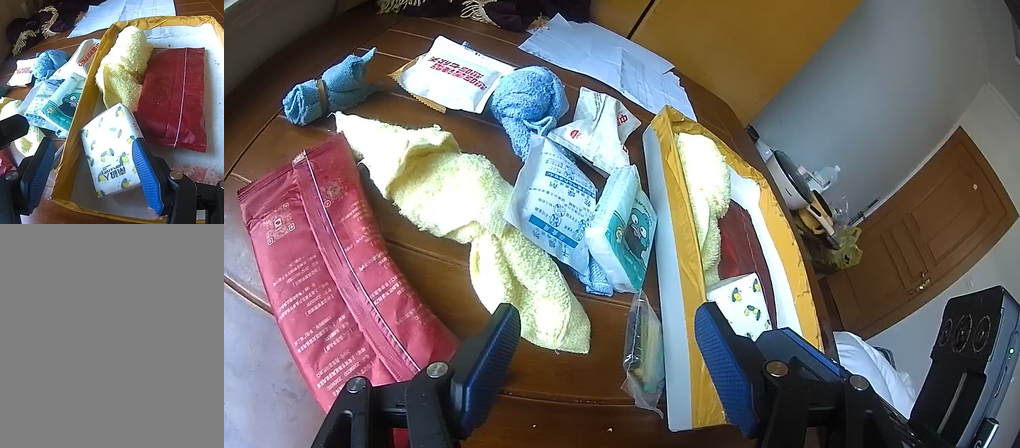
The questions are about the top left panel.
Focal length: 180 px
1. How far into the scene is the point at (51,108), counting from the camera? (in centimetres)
Somewhere near 21.5 centimetres.
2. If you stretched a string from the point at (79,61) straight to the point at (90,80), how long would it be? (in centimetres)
8.1 centimetres or so.
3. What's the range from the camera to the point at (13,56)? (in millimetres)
511 millimetres or so.
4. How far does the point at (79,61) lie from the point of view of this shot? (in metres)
The camera is 0.273 metres from the point at (79,61).
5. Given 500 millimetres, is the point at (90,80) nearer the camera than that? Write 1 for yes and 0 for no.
1
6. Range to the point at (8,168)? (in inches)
About 8.1 inches from the camera.
